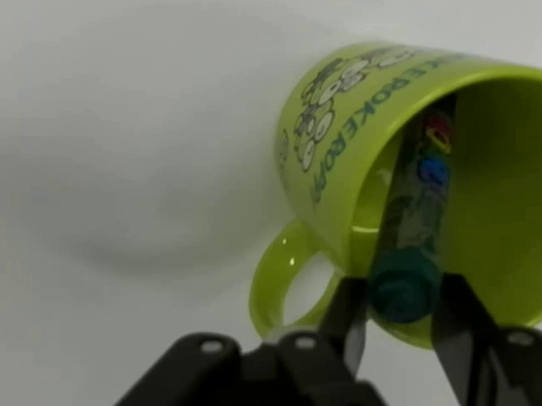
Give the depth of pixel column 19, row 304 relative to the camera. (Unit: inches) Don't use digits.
ten inches
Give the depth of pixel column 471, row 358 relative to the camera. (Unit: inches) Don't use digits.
five inches
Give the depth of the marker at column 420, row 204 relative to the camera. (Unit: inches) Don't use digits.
seven inches
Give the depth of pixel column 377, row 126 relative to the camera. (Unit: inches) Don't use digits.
six inches
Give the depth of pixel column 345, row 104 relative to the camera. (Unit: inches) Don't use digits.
seven inches
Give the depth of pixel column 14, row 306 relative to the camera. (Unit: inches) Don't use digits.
ten inches
